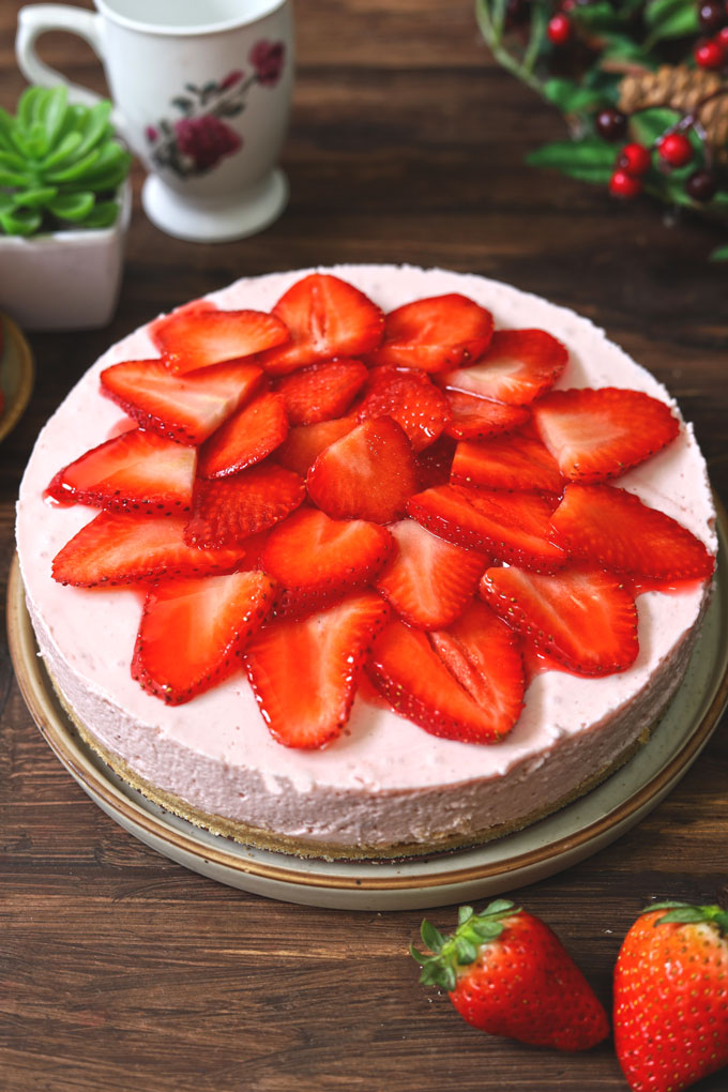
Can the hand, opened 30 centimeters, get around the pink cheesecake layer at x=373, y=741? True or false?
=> true
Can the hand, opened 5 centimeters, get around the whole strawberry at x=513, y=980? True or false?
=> true
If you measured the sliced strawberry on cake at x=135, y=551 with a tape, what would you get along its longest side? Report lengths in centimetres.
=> 5.5 centimeters
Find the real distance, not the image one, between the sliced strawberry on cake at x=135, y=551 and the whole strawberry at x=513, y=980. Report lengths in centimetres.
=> 16.7 centimeters
